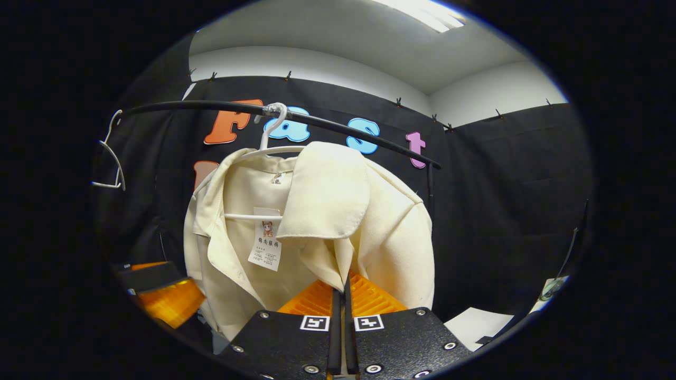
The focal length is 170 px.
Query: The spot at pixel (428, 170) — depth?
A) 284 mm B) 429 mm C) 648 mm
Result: B
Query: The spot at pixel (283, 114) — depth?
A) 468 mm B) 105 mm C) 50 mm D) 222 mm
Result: D
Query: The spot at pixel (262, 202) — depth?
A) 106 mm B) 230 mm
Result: B
